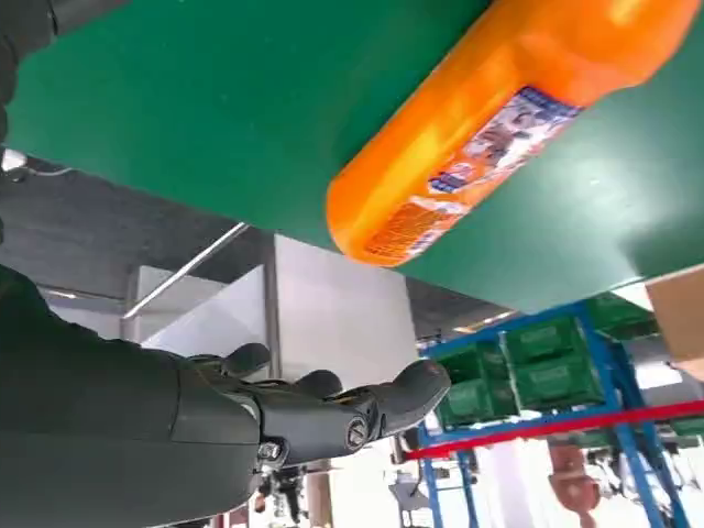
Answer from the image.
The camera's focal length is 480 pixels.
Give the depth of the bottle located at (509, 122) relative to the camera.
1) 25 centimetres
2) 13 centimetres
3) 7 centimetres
1
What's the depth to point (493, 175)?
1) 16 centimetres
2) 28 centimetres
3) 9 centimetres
2
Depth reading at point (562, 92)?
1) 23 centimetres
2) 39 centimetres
1
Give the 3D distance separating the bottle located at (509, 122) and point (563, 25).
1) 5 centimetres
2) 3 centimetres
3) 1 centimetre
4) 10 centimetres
1
